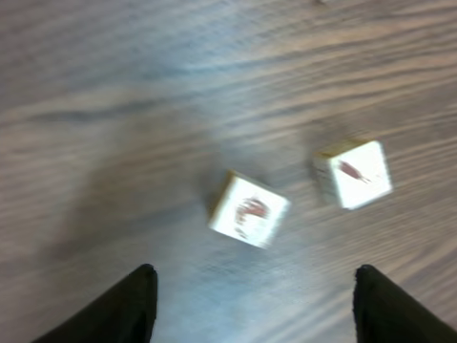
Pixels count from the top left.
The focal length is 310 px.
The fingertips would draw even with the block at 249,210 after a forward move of 6.2 cm.
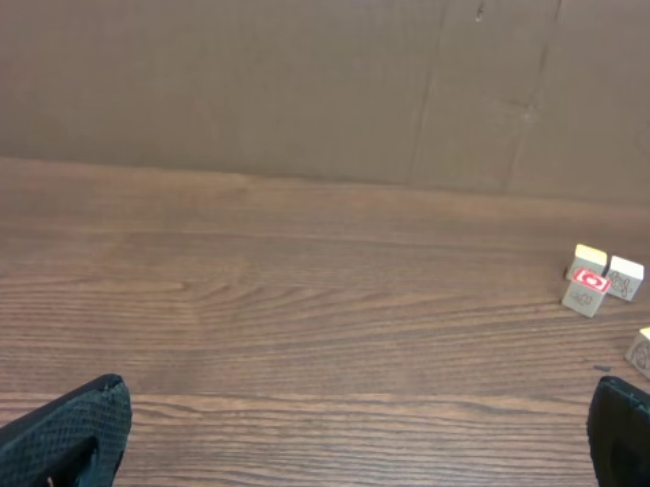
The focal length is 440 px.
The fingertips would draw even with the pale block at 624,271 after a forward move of 31.1 cm.
